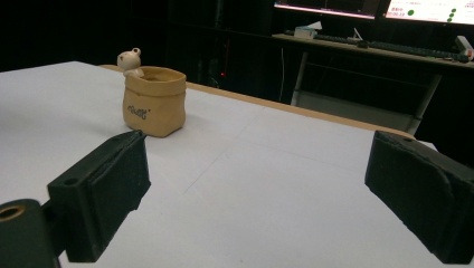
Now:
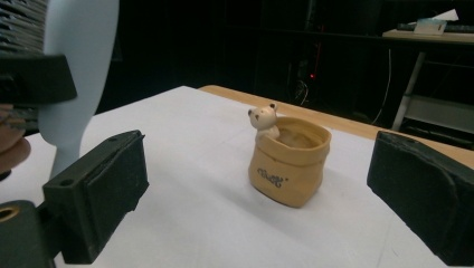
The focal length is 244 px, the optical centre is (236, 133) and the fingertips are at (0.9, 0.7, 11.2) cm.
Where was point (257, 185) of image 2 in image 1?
[129, 124]
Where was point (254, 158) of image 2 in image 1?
[124, 98]
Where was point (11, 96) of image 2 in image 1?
out of view
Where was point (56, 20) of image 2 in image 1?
out of view
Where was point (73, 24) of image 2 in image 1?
out of view
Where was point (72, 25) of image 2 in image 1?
out of view
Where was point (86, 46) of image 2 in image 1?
out of view
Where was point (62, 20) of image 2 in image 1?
out of view
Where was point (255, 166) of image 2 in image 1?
[126, 106]
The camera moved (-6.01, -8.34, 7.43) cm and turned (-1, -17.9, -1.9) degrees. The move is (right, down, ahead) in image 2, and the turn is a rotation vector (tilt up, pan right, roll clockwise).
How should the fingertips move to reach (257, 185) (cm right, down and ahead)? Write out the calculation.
In image 1: (129, 124)
Lens distortion: small
Without the rotation = (129, 124) rotated by (1, 17.9, 1.9) degrees = (212, 119)
Parallax in y = 119 − 185 = -66 px
Pixels from centre = 119 − 133 = -14 px
Depth = (focal length × move down − pixels from centre × move ahead) ÷ parallax = (244 × (-8.34) − (-14) × 7.43) ÷ (-66) = (-2034.96 − (-104.02)) ÷ (-66) = -1930.94 ÷ (-66) = 29.3 cm
Right of the camera = (x − centre x) × depth ÷ focal length = (257 − 236) × 29.3 ÷ 244 = 2.5 cm
Down from the camera = (y − centre y) × depth ÷ focal length = (185 − 133) × 29.3 ÷ 244 = 6.2 cm
From the fingertips = (right, down, depth) − fingertips = (2.5, 6.2, 29.3) − (0.9, 0.7, 11.2) = (1.6, 5.5, 18.1) cm
If I closed now, would that point be between the fingertips? no
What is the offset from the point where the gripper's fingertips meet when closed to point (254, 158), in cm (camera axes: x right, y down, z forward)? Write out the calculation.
In image 1: (124, 98)
Lens distortion: small
Without the rotation = (124, 98) rotated by (1, 17.9, 1.9) degrees = (208, 95)
Parallax in y = 95 − 158 = -63 px
Pixels from centre = 95 − 133 = -38 px
Depth = (focal length × move down − pixels from centre × move ahead) ÷ parallax = (244 × (-8.34) − (-38) × 7.43) ÷ (-63) = (-2034.96 − (-282.34)) ÷ (-63) = -1752.62 ÷ (-63) = 27.8 cm
Right of the camera = (x − centre x) × depth ÷ focal length = (254 − 236) × 27.8 ÷ 244 = 2.1 cm
Down from the camera = (y − centre y) × depth ÷ focal length = (158 − 133) × 27.8 ÷ 244 = 2.8 cm
From the fingertips = (right, down, depth) − fingertips = (2.1, 2.8, 27.8) − (0.9, 0.7, 11.2) = (1.2, 2.1, 16.6) cm
If I closed now, would that point be between the fingertips? no
